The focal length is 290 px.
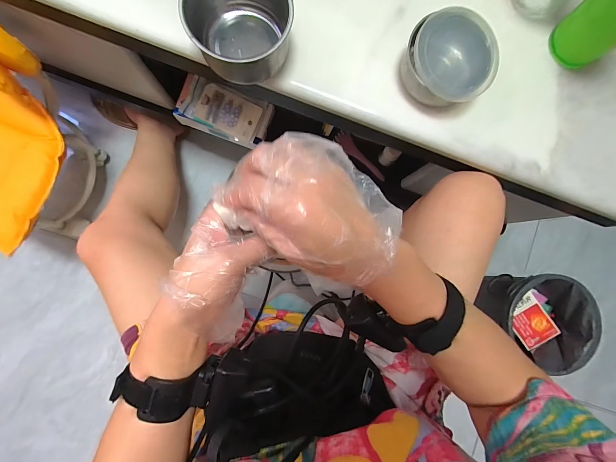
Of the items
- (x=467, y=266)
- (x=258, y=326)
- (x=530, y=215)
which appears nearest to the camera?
(x=467, y=266)

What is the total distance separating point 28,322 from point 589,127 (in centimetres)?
119.5

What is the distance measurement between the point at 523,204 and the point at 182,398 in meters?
0.68

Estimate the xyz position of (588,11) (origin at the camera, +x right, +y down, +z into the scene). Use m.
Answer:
(0.320, -0.250, 0.332)

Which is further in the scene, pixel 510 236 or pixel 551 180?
pixel 510 236

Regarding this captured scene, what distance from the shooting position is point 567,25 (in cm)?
35.9

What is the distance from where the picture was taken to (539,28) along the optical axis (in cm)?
38.3

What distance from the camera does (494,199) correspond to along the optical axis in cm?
35.2

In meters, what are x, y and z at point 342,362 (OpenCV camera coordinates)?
(0.040, 0.151, 0.325)

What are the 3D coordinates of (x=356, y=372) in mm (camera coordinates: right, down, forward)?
(56, 164, 328)

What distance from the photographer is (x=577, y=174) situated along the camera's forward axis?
370 mm

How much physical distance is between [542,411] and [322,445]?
176 millimetres

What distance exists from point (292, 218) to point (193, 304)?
99 mm

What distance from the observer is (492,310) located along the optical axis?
24.46 inches

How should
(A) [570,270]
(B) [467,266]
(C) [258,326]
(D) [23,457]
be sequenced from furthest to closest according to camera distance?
(A) [570,270] → (D) [23,457] → (C) [258,326] → (B) [467,266]

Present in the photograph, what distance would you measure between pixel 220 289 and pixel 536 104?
444mm

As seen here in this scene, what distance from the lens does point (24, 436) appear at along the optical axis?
28.80 inches

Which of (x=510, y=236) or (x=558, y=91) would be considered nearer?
(x=558, y=91)

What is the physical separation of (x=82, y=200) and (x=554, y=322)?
1129 millimetres

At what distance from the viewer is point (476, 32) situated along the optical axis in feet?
1.08

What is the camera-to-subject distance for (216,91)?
0.58 meters

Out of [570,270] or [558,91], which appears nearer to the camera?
[558,91]

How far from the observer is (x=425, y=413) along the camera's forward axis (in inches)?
14.74
